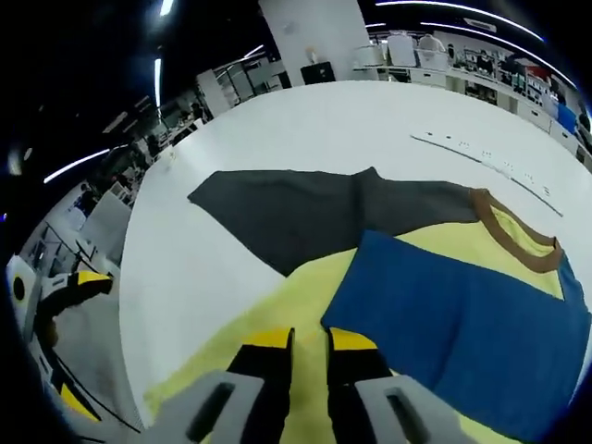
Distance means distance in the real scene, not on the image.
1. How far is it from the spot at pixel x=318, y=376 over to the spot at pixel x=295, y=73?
Taking depth into account, the spot at pixel x=318, y=376 and the spot at pixel x=295, y=73 are 125.8 inches apart.
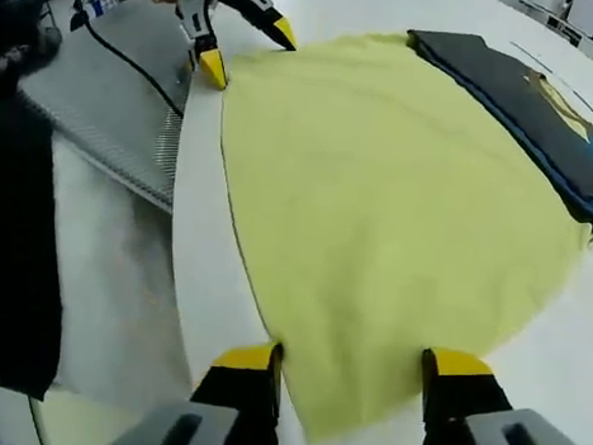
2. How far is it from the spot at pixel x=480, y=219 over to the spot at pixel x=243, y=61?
Taking depth into account, the spot at pixel x=480, y=219 and the spot at pixel x=243, y=61 are 12.1 inches apart.
